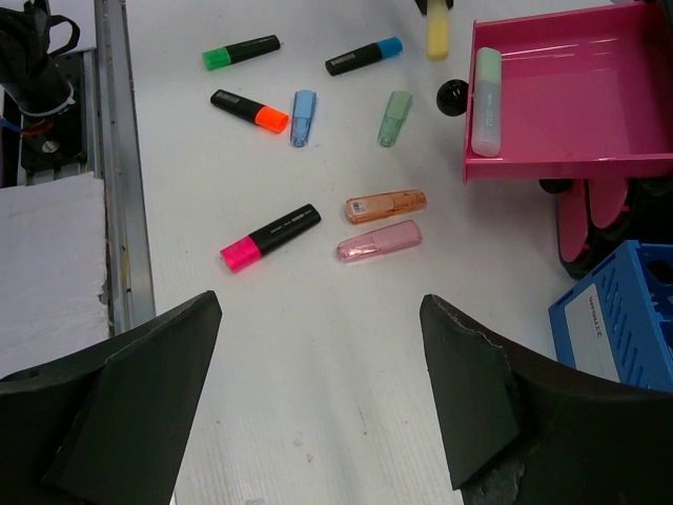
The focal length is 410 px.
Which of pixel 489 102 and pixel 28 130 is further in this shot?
pixel 28 130

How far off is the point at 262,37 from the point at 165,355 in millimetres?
588

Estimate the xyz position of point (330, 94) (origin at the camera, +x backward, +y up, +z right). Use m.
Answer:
(-0.522, 0.209, -0.008)

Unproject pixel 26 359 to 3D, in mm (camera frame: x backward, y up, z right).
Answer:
(-364, -90, -278)

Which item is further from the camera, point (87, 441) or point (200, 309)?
point (200, 309)

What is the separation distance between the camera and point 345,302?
38.7cm

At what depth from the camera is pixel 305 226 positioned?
1.370 feet

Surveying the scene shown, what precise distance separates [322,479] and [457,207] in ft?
0.951

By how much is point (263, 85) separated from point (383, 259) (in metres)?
0.293

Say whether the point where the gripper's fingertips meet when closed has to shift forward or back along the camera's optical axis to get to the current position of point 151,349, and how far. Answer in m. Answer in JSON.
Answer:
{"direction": "back", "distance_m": 0.053}

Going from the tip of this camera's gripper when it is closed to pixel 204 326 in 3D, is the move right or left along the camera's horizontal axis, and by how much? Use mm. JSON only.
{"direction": "left", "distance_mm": 37}

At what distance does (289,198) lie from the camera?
0.446m

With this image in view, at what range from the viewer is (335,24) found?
0.591 metres

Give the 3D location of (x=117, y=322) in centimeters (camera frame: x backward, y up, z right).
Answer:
(-38.9, -6.1, -20.9)

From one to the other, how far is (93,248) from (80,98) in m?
0.237

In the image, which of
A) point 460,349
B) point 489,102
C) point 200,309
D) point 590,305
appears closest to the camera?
point 460,349

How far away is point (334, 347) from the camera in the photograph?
1.205 feet

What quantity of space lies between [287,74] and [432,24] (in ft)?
0.650

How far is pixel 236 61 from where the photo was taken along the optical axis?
1.806ft

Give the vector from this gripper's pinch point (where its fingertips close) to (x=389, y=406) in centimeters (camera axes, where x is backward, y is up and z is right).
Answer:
(-19.3, -10.7, 5.0)

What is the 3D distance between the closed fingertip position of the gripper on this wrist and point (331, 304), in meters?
0.239

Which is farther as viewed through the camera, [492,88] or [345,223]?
[345,223]

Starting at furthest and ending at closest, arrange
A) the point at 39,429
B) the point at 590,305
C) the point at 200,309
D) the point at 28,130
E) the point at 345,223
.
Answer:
the point at 28,130 > the point at 345,223 > the point at 590,305 > the point at 200,309 > the point at 39,429

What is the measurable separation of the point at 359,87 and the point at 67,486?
530 mm

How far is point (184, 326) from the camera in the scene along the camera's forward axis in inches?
4.58

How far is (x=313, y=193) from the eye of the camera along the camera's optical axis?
0.448 m

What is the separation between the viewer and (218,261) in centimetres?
41.0
